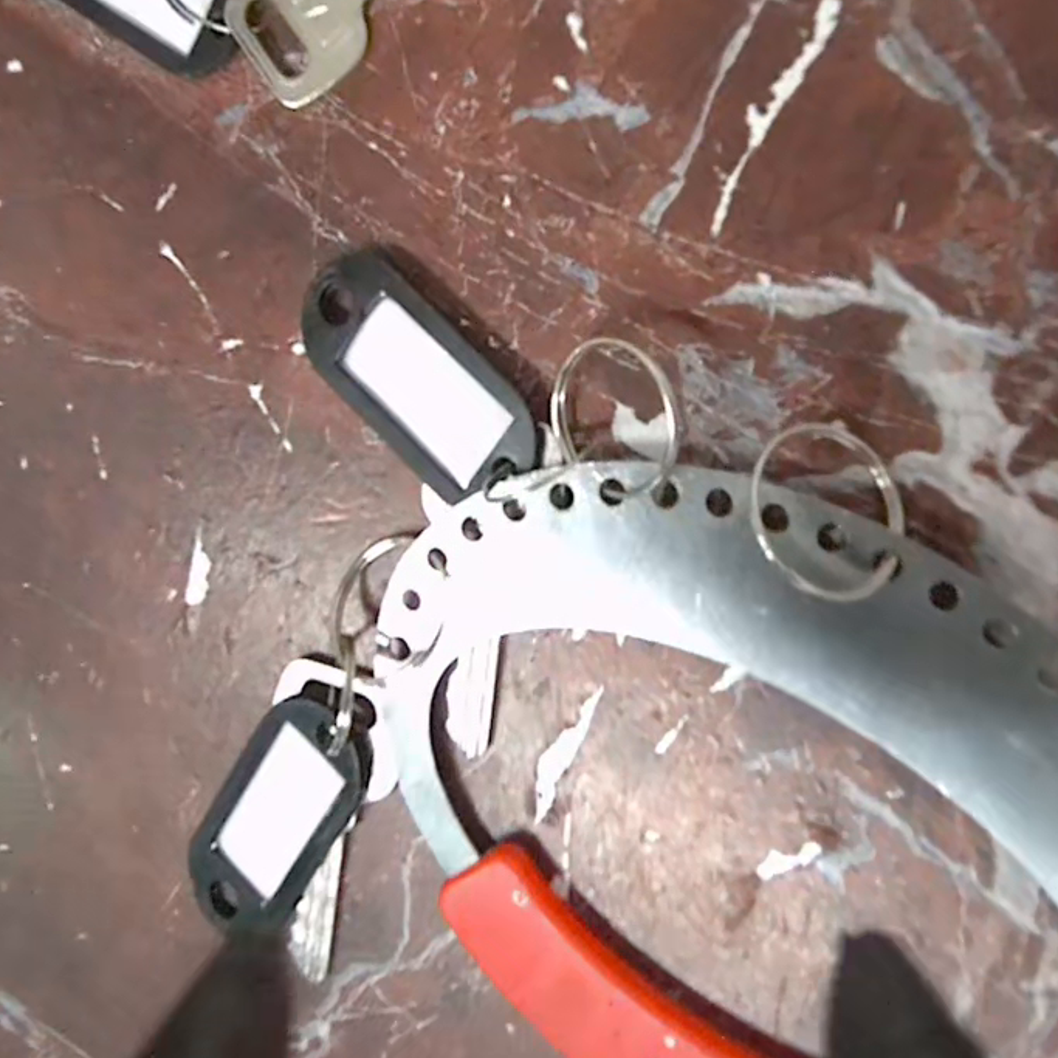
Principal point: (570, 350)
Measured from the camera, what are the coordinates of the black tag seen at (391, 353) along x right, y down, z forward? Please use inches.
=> (-1.0, -0.1, 6.7)
